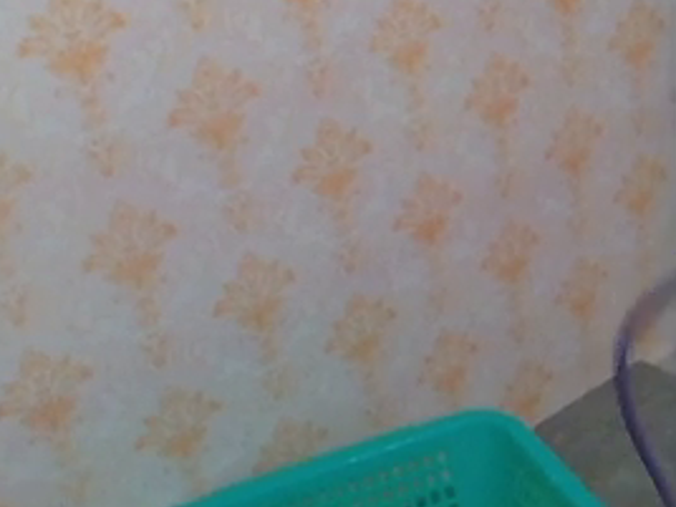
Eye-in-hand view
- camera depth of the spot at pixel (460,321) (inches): 28.9
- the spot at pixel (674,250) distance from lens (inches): 34.1
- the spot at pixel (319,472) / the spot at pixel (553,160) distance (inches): 11.5
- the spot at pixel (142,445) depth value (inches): 23.6
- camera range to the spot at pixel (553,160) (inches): 29.4
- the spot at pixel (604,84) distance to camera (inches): 29.7
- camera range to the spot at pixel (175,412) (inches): 23.9
